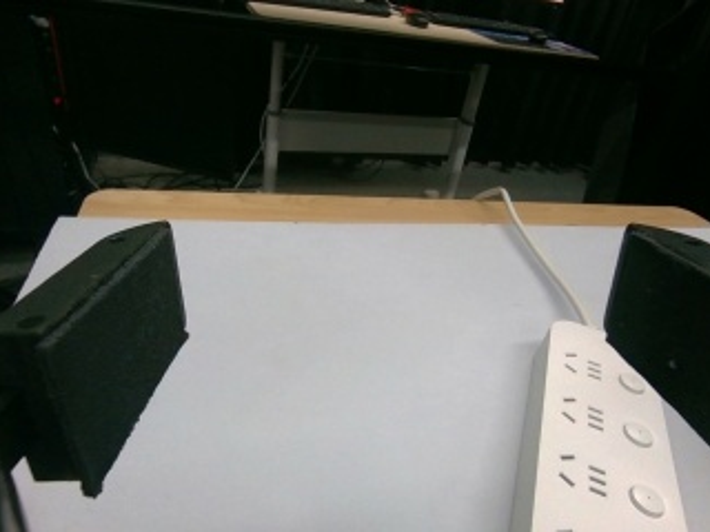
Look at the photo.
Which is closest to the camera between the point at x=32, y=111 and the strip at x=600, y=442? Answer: the strip at x=600, y=442
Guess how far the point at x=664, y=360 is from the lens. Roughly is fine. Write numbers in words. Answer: eight centimetres
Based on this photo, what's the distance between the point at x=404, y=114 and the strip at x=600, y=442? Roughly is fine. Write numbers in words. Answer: two hundred fourteen centimetres
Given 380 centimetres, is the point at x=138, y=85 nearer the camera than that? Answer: yes
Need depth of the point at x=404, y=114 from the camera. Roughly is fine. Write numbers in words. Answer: two hundred twenty-three centimetres
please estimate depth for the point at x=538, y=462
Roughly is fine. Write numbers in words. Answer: twenty-four centimetres
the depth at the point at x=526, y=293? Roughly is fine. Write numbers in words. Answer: forty-two centimetres
